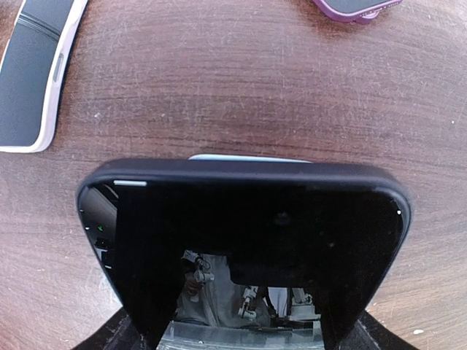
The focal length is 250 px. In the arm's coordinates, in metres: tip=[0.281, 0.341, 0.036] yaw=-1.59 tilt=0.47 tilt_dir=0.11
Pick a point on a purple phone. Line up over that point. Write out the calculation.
Purple phone: pixel (360, 11)
Going straight down, the gripper lands at: (244, 283)
Offset right in the picture ≈ 0.069 m
Offset up in the picture ≈ 0.145 m
Picture right, in the arm's axes = (cos(yaw), sin(yaw)) = (cos(-1.59), sin(-1.59)) = (-0.019, -1.000)
Picture up, in the arm's axes = (-sin(yaw), cos(yaw)) = (1.000, -0.019)
Move = offset right × picture right + offset up × picture up = 0.069 × (-0.019, -1.000) + 0.145 × (1.000, -0.019) = (0.144, -0.072) m
New position = tip + move = (0.281, 0.341) + (0.144, -0.072) = (0.425, 0.269) m
Distance to move = √(0.144² + (-0.072)²) = 0.161 m
Already lined up (within 0.02 m)? 0.161 ≥ 0.02, so no
